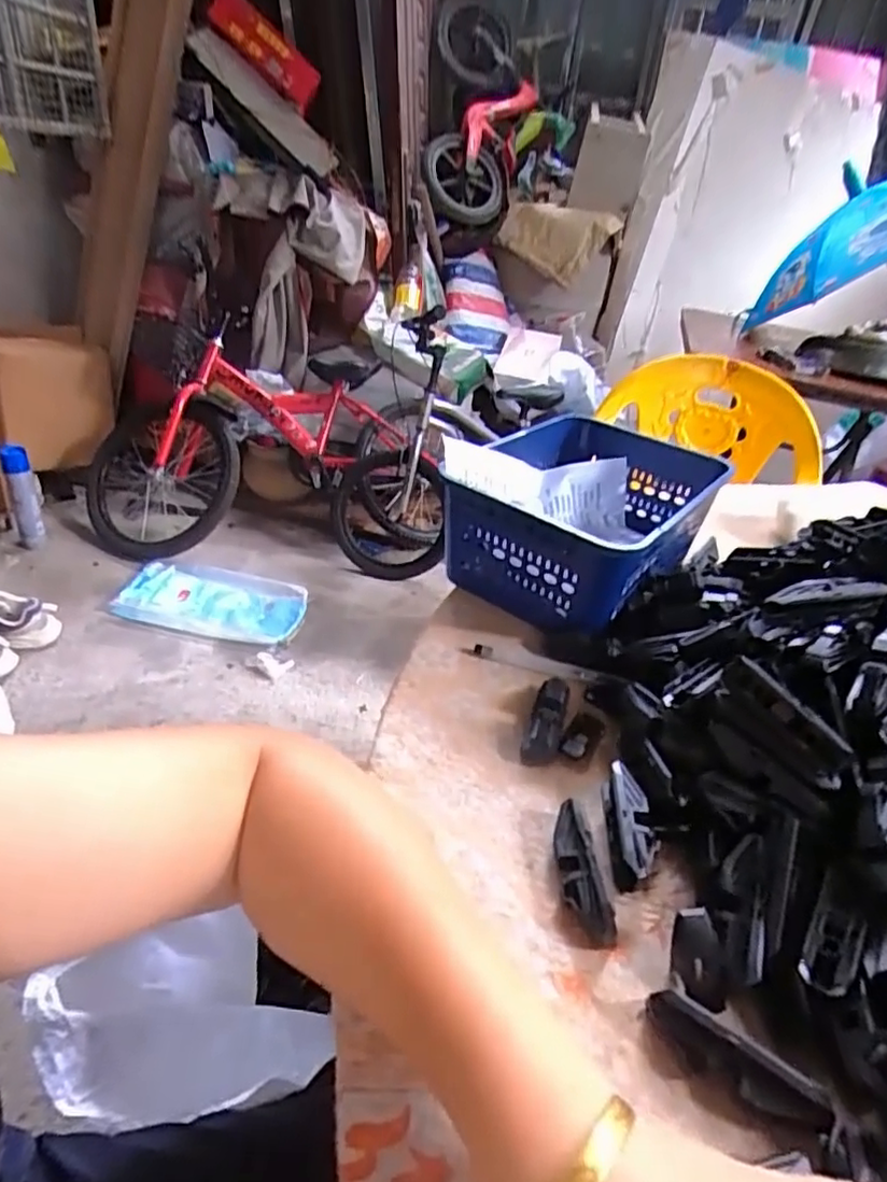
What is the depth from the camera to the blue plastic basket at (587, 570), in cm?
58.3
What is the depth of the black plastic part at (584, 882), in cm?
32.9
